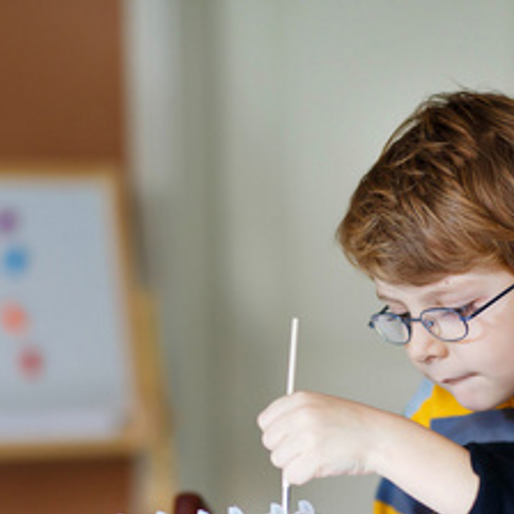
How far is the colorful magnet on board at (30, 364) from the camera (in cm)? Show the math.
Endpoints: (30, 344), (30, 379)
True size ≈ 8.2 cm
Apparent size = 379 - 344 = 35 px
Focal length ≈ 1250 px
Depth = focal length × true size / apparent size = 1250 × 8.2 / 35 = 292.9 cm
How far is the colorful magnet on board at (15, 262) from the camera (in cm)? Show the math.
Endpoints: (15, 246), (15, 274)
True size ≈ 6.7 cm
Apparent size = 274 - 246 = 28 px
Depth = focal length × true size / apparent size = 1250 × 6.7 / 28 = 299.1 cm
